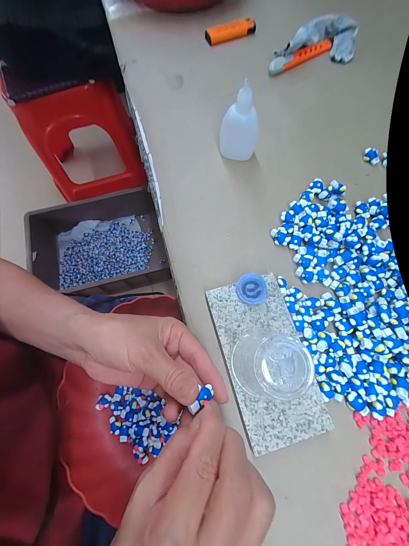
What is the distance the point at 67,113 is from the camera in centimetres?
73.5

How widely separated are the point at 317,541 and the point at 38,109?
1015mm

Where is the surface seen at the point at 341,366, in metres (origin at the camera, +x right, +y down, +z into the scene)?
(0.129, 0.089, 0.229)

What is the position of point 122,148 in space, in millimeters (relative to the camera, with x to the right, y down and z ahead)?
(-297, -453, 883)

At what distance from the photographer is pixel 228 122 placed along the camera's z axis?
27.5cm

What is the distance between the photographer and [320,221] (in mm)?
276

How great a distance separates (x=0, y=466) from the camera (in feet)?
0.59

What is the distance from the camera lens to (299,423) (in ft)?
0.69

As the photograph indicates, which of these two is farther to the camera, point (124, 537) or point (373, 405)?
point (373, 405)

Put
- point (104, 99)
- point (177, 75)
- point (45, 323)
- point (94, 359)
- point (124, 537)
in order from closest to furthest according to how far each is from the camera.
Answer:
point (124, 537), point (94, 359), point (45, 323), point (177, 75), point (104, 99)

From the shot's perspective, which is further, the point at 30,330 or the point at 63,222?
the point at 63,222

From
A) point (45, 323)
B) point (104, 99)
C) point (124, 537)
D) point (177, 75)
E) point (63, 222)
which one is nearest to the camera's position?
point (124, 537)

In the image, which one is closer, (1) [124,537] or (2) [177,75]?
(1) [124,537]

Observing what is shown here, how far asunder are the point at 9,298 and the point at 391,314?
37.2 centimetres

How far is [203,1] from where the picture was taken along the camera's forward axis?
401 millimetres

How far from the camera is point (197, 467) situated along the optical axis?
13.2 cm

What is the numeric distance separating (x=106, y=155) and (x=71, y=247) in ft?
1.79

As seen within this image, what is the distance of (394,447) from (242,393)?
0.14 metres

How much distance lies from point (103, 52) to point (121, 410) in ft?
2.64

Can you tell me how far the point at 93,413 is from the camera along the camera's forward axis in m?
0.33

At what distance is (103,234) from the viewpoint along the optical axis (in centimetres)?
103.1

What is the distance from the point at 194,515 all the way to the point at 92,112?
0.93 meters

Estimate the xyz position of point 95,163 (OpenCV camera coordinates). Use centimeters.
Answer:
(-56.2, -56.4, 125.7)
